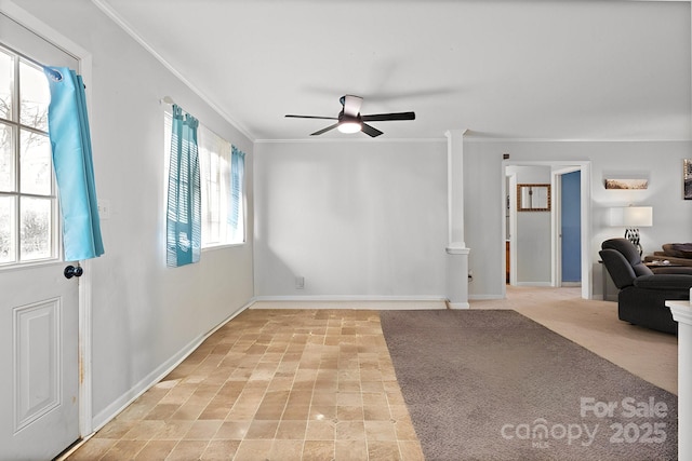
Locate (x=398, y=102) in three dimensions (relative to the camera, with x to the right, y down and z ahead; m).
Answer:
(0.56, -1.37, 4.11)

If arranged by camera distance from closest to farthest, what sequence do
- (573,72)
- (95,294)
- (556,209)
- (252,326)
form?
(95,294) → (573,72) → (252,326) → (556,209)

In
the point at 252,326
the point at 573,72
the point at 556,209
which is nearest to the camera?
the point at 573,72

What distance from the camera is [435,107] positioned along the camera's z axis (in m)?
4.30

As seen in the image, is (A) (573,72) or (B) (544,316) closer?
(A) (573,72)

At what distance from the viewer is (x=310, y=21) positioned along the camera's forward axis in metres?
2.50

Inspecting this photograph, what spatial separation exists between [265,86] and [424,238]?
325 cm

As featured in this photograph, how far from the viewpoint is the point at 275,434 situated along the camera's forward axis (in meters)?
2.10

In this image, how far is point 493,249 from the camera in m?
5.81

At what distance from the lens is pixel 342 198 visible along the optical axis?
584 cm

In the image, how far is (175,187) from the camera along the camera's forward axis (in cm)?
307

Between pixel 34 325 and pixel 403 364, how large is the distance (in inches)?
96.0

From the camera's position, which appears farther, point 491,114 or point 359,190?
point 359,190

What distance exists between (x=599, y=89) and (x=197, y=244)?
4095 mm

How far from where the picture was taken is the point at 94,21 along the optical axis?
7.30 feet

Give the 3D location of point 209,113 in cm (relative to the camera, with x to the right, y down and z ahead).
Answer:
(-143, -122, 403)

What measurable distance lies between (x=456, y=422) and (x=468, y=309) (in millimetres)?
3140

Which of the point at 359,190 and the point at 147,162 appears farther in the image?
the point at 359,190

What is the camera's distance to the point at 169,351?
3.12m

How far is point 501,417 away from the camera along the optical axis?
2262 mm

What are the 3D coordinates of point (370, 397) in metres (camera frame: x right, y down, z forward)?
(0.16, 1.10, 2.55)

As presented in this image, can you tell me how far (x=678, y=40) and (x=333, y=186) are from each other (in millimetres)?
4058

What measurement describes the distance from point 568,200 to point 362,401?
6.19 meters
